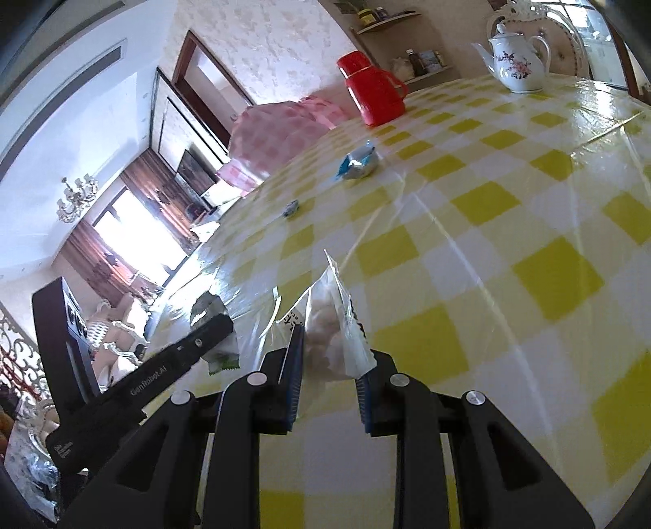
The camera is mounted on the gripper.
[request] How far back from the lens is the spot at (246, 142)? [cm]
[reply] 120.5
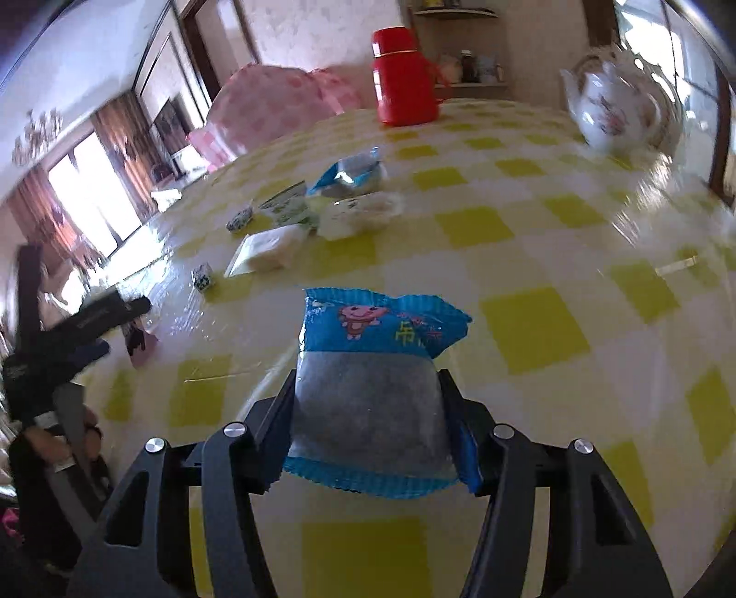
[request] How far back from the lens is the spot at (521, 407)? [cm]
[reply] 11.9
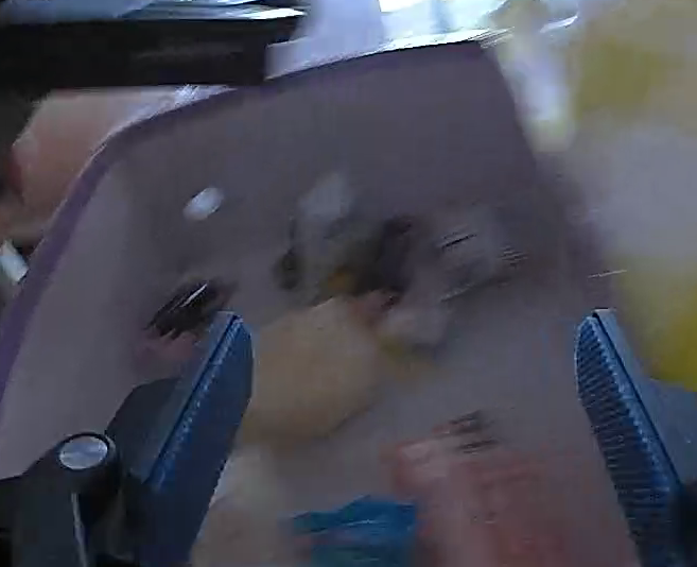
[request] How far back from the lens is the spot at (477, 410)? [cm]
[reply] 30.3
